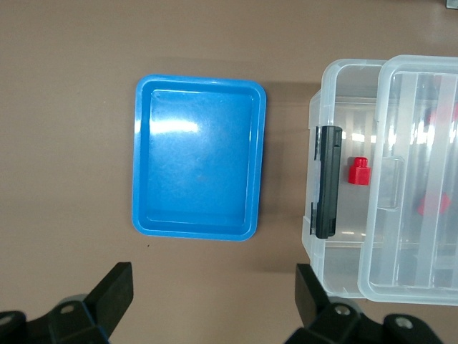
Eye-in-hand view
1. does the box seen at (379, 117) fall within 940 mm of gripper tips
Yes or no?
yes
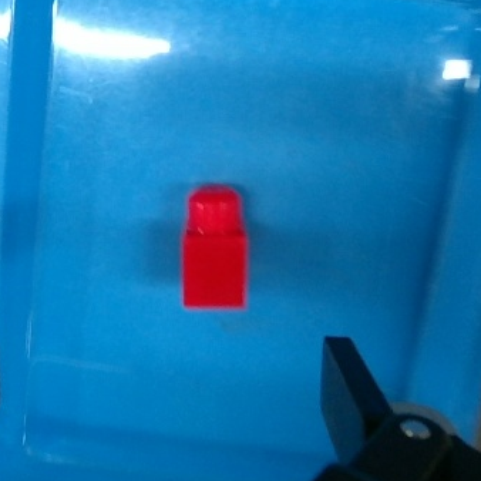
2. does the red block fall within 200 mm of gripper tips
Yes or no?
yes
